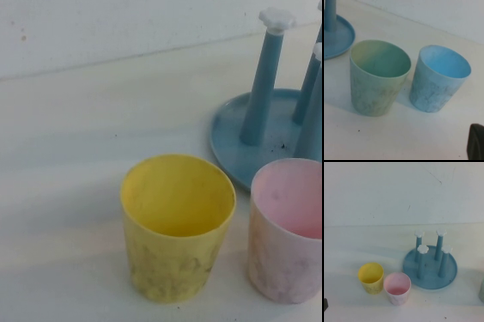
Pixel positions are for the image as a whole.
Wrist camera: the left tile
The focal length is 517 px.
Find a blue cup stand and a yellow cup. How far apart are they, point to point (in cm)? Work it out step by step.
Blue cup stand: at (309, 129), depth: about 46.6 cm
Yellow cup: at (178, 225), depth: about 38.8 cm
Gap in the image plane: about 13.5 cm
Depth gap = 46.6 - 38.8 = 7.8 cm
Distance = sqrt(gap in the image plane^2 + depth gap^2) = sqrt(13.5^2 + 7.8^2) = 15.6 cm
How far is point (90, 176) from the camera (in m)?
0.451
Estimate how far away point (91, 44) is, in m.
0.569
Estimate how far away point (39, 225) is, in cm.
40.4
